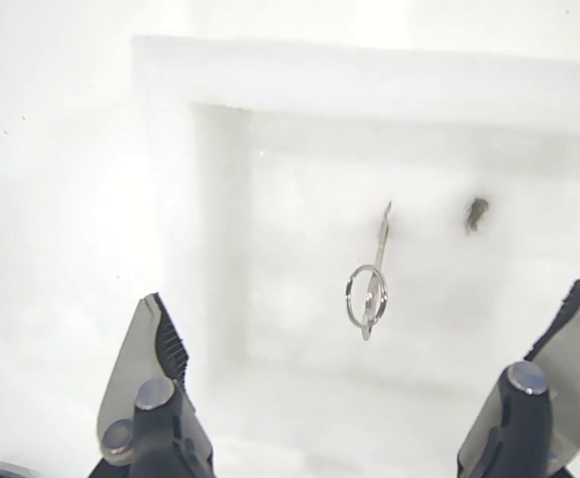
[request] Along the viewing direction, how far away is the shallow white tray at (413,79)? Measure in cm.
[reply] 10.4
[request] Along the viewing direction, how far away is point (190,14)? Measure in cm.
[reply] 16.9
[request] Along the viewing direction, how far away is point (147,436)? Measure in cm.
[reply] 7.8
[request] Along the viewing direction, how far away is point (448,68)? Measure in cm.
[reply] 10.2
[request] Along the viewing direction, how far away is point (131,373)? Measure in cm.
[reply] 9.8
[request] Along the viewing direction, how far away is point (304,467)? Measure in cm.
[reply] 22.0
